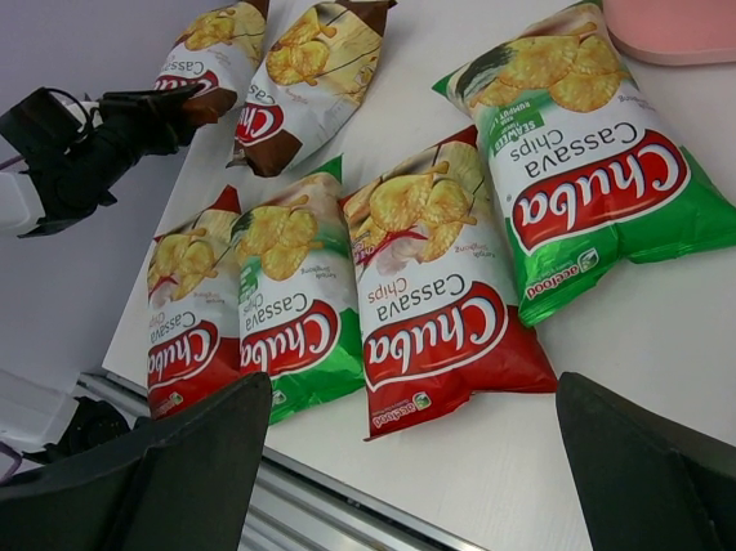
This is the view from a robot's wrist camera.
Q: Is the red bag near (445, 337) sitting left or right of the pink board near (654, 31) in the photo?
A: left
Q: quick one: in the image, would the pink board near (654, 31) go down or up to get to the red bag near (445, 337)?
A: down
